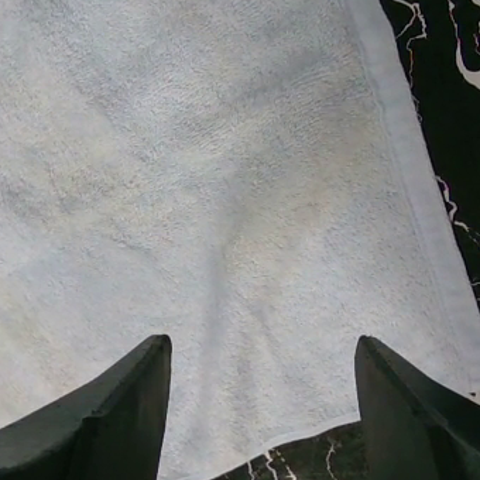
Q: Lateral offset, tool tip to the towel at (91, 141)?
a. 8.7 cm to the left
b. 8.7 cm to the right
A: a
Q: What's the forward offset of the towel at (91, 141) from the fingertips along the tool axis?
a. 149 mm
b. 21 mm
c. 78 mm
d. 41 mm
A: a
